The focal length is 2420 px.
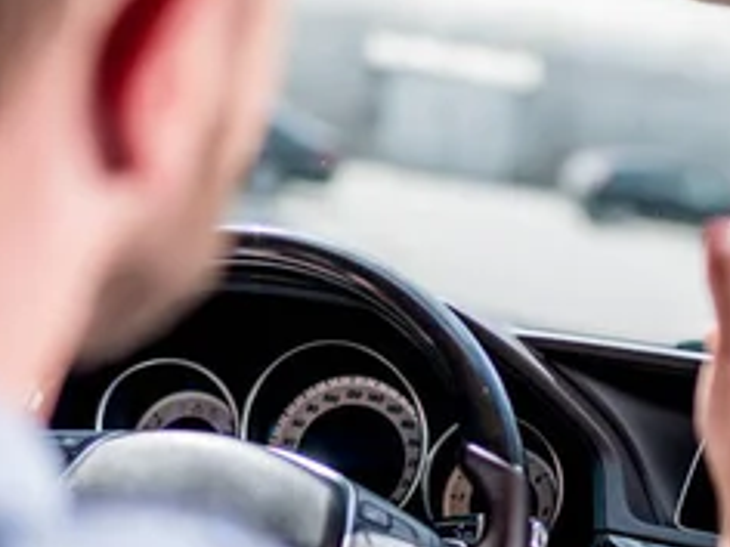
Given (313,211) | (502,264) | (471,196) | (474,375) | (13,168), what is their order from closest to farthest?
(13,168) → (474,375) → (313,211) → (502,264) → (471,196)

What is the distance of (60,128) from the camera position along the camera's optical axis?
4.28 ft

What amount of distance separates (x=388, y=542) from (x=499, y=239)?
17692 mm

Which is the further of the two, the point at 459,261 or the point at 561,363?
the point at 459,261

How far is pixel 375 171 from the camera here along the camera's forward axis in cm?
2235

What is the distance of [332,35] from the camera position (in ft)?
76.7

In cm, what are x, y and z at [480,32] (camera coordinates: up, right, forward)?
(239, 115, 2403)

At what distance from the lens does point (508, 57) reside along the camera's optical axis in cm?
2390

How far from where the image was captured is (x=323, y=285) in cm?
384

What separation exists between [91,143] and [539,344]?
2966mm

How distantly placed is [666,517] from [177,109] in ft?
9.14

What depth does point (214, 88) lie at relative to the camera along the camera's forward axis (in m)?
1.40

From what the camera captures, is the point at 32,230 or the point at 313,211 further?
the point at 313,211

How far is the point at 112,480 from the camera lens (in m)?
3.15

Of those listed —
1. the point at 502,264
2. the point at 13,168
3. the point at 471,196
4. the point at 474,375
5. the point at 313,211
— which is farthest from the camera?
the point at 471,196

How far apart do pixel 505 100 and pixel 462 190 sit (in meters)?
1.21

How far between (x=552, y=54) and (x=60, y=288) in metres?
22.5

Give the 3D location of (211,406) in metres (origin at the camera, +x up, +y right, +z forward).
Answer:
(-0.22, -0.25, 3.96)

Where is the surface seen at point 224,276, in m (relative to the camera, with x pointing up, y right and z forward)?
(-0.01, -0.23, 3.93)

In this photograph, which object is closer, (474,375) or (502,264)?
(474,375)

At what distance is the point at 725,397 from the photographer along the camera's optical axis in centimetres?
201

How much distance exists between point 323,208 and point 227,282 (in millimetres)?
13022

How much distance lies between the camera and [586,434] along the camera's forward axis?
4072 millimetres
